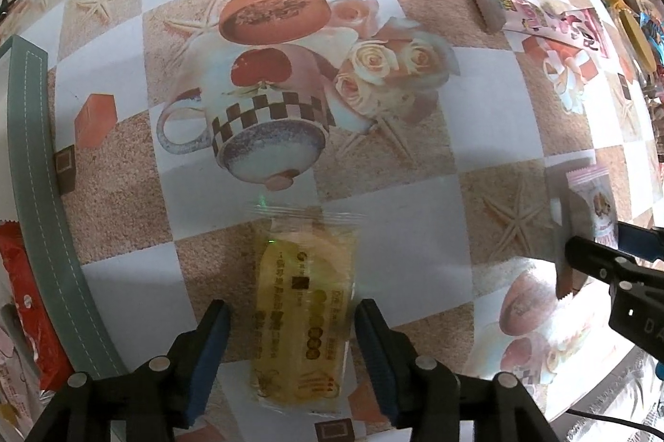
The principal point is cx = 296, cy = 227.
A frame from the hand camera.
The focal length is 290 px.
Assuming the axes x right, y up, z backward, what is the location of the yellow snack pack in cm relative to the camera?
[0.3, -2.9, -9.7]
